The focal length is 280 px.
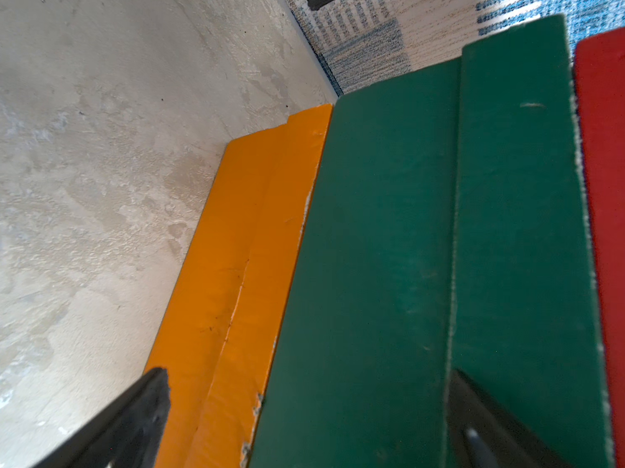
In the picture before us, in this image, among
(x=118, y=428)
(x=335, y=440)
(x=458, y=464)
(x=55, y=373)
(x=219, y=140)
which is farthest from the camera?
(x=219, y=140)

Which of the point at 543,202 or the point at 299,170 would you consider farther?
the point at 299,170

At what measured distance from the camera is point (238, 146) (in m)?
0.24

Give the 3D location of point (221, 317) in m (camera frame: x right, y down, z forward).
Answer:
(-0.057, 0.049, 0.176)

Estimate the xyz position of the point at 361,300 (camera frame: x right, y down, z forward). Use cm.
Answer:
(2.2, 2.8, 12.8)

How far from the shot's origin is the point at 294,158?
0.627 feet

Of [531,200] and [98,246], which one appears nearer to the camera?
[531,200]

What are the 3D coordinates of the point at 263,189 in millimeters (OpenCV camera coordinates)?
(-36, -31, 203)

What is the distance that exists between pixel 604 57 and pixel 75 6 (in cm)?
27.6

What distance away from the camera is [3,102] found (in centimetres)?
14.4

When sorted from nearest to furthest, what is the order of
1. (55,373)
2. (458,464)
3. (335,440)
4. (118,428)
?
(118,428) → (458,464) → (335,440) → (55,373)

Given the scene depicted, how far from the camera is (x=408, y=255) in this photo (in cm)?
12.3

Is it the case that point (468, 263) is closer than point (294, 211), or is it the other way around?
point (468, 263)

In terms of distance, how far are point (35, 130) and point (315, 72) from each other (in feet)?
1.03

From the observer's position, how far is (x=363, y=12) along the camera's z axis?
34.6 cm

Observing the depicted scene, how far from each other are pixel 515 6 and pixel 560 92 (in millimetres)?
299

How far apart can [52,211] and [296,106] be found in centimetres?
26.1

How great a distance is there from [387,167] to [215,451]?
0.16 m

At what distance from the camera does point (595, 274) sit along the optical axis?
0.291 ft

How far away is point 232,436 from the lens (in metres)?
0.14

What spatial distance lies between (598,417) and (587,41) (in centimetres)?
12.9

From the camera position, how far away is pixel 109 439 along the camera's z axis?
0.221ft

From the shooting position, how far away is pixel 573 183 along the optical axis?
0.10 metres
